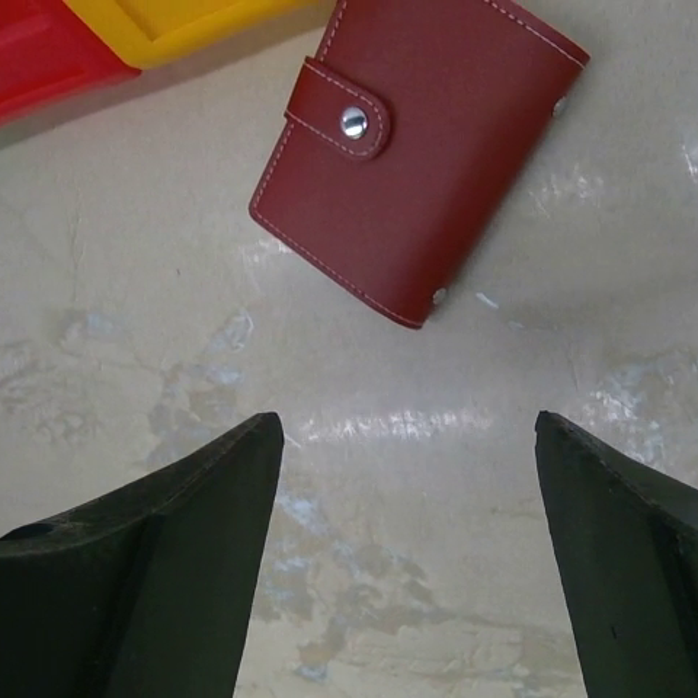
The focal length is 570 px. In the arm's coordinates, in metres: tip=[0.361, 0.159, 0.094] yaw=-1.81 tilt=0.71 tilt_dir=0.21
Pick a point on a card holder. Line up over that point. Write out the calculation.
Card holder: pixel (420, 108)
Spot straight below the gripper: (479, 358)
Offset right in the picture ≈ -0.014 m
Offset up in the picture ≈ 0.086 m
Picture right, in the arm's axes = (cos(yaw), sin(yaw)) = (cos(-1.81), sin(-1.81)) = (-0.237, -0.972)
Picture up, in the arm's axes = (-sin(yaw), cos(yaw)) = (0.972, -0.237)
Move = offset right · picture right + offset up · picture up = -0.014 · (-0.237, -0.972) + 0.086 · (0.972, -0.237) = (0.087, -0.007) m
Target = tip + move = (0.361, 0.159) + (0.087, -0.007) = (0.448, 0.152) m
Length of the move = √(0.087² + (-0.007)²) = 0.087 m
Lined up already (within 0.02 m)? 0.087 ≥ 0.02, so no
